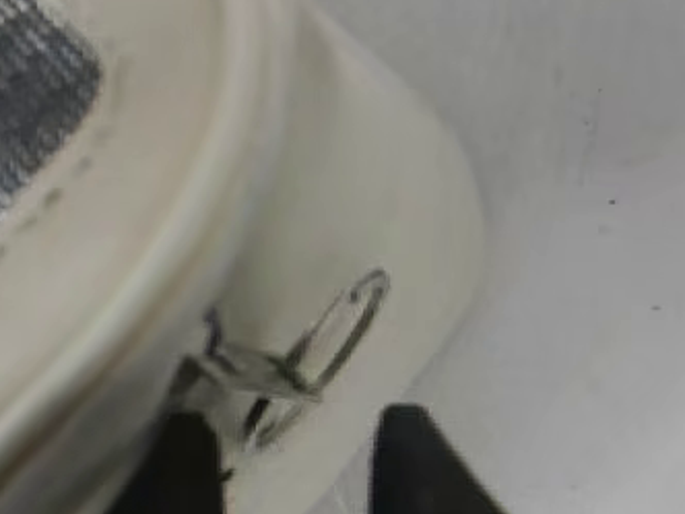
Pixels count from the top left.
In the actual world, the spot at column 533, row 98 is how far from the spot at column 523, row 316 in cm?

4.6

Check whether the distance from the camera to the spot at column 659, row 36 exceeds 40 centimetres.

nope

depth of the spot at column 683, row 75
(Unit: cm)

20.7

Tell me if the spot at column 490, row 320 is nearer to the camera than 10 centimetres.

nope

How far does the camera sit from the spot at column 523, row 316 in cm?

20.9

What's the depth of the spot at column 533, row 98 in this frame in cm?

21.4

